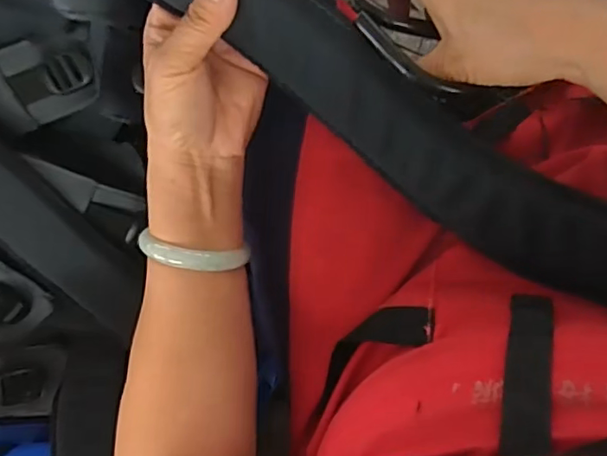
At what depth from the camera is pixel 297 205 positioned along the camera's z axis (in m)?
0.383

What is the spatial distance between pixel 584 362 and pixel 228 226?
9.04 inches

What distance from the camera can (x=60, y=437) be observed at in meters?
0.513

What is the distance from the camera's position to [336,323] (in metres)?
0.373

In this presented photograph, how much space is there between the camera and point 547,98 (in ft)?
1.547

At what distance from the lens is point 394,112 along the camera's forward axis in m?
0.314

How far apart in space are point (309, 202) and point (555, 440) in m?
0.218

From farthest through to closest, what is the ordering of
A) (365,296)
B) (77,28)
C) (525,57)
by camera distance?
(77,28), (365,296), (525,57)

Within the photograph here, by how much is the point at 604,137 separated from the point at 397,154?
0.225m

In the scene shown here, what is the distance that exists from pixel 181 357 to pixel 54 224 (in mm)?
242

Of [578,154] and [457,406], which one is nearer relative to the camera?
[457,406]

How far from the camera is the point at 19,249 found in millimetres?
515

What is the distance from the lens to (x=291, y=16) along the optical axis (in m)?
0.300

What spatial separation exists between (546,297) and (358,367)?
0.132 meters

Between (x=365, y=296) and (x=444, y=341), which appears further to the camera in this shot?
(x=365, y=296)

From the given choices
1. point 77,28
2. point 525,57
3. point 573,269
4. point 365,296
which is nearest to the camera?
point 525,57

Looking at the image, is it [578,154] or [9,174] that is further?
[9,174]

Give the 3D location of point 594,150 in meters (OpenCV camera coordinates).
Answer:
(0.224, -0.059, 0.378)

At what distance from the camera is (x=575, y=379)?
25.8 centimetres

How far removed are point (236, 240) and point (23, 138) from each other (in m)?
0.256

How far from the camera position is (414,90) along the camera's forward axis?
0.305 meters

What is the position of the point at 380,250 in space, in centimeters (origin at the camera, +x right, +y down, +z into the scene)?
(5.5, 1.6, 36.9)

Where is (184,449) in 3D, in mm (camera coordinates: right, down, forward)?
(-72, 139, 351)
